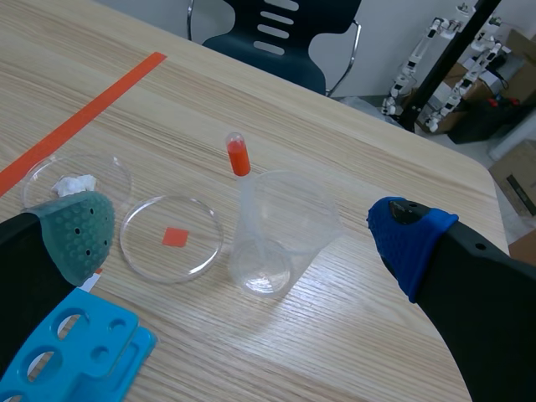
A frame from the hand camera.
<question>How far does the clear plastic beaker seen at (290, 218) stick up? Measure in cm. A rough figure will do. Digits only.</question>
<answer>9</answer>
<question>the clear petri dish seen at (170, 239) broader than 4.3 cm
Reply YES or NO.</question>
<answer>YES</answer>
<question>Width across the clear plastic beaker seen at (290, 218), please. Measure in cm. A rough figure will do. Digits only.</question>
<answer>6</answer>
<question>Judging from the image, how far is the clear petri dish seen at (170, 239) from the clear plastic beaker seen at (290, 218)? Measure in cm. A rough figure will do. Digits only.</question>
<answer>12</answer>
